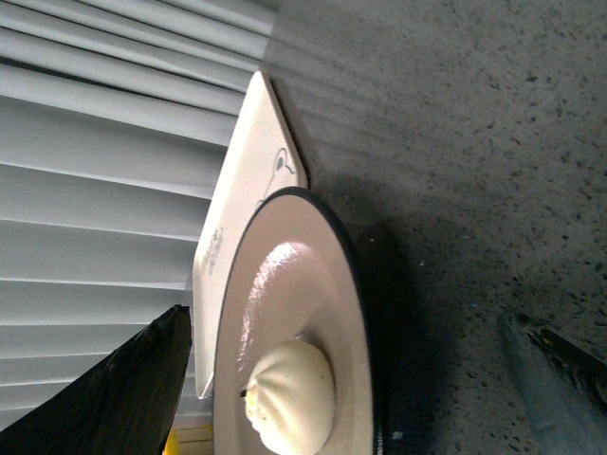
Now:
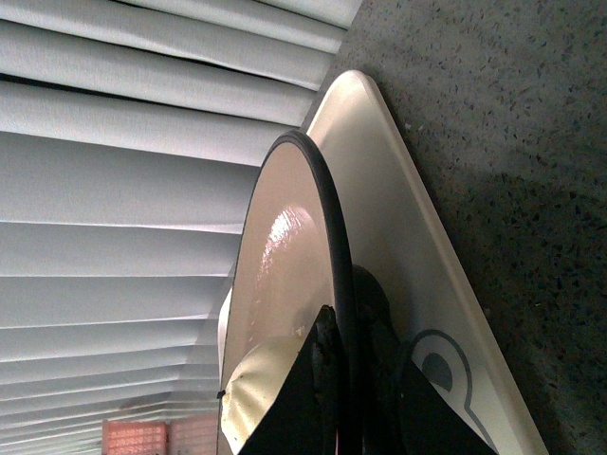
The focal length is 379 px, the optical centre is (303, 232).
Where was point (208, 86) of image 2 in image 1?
[192, 84]
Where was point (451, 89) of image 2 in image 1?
[288, 60]
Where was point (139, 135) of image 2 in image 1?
[153, 111]
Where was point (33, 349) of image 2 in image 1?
[41, 314]
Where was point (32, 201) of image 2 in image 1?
[81, 157]
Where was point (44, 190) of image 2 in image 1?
[89, 150]
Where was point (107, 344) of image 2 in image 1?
[100, 314]
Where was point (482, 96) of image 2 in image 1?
[294, 57]
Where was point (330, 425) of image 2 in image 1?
on the gripper
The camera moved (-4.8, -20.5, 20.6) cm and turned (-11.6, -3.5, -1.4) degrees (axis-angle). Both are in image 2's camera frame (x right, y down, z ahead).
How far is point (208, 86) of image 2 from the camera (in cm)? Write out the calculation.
In image 1: (192, 84)
Lens distortion: small
Corrected for the turn = (192, 84) rotated by (11.6, 3.5, 1.4) degrees = (211, -13)
Parallax in y = -13 − 86 = -99 px
Pixels from centre = -13 − 232 = -245 px
Depth = (focal length × move down − pixels from centre × move ahead) ÷ parallax = (379 × (-20.5) − (-245) × 20.6) ÷ (-99) = (-7769.5 − (-5047)) ÷ (-99) = -2722.5 ÷ (-99) = 27.5 cm
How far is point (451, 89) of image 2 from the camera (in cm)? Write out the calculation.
In image 1: (288, 60)
Lens distortion: small
Corrected for the turn = (288, 60) rotated by (11.6, 3.5, 1.4) degrees = (317, -43)
Parallax in x = 317 − 451 = -134 px
Pixels from centre = 317 − 303 = 14 px
Depth = (focal length × move right − pixels from centre × move ahead) ÷ parallax = (379 × (-4.8) − 14 × 20.6) ÷ (-134) = (-1819.2 − 288.4) ÷ (-134) = -2107.6 ÷ (-134) = 15.7 cm
